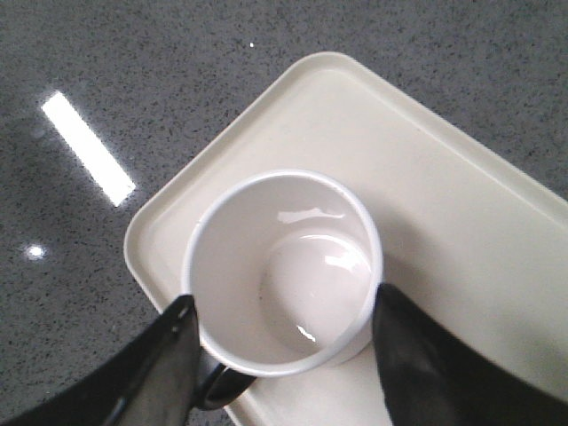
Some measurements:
Let me know the depth of the surface at <454, 21>.
a) 71 mm
b) 151 mm
c) 324 mm
d) 33 mm
c
Let me know the depth of the surface at <406, 92>.
a) 312 mm
b) 73 mm
c) 151 mm
d) 35 mm
a
Let me know the depth of the surface at <283, 62>.
a) 353 mm
b) 797 mm
c) 531 mm
d) 235 mm
a
Let me know the depth of the surface at <444, 412>.
a) 69 mm
b) 34 mm
a
Let me know the depth of the surface at <461, 225>.
a) 189 mm
b) 267 mm
c) 95 mm
d) 134 mm
b
Let me know the depth of the surface at <113, 92>.
a) 228 mm
b) 393 mm
c) 132 mm
b
